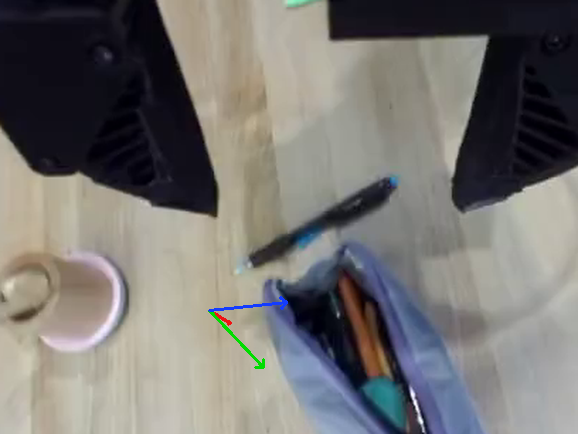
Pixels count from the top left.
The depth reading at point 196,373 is 41 cm.
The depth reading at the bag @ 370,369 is 34 cm.
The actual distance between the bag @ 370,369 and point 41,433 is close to 27 cm.
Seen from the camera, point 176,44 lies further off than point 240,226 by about 7 cm.
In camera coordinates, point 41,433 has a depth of 43 cm.
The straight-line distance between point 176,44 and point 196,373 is 30 cm.
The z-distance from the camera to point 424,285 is 38 cm.
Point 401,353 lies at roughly 29 cm from the camera.
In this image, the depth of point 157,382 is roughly 41 cm.
